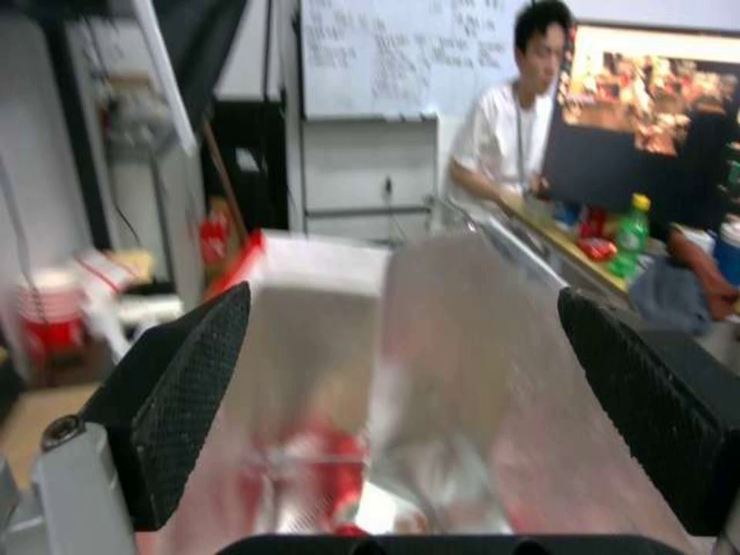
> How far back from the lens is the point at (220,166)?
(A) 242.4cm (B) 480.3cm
A
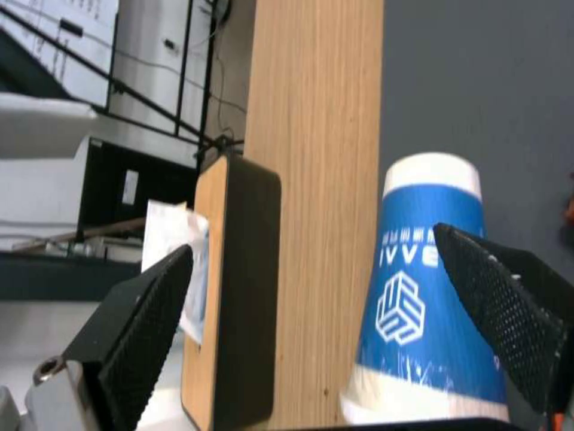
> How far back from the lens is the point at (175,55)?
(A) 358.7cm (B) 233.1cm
B
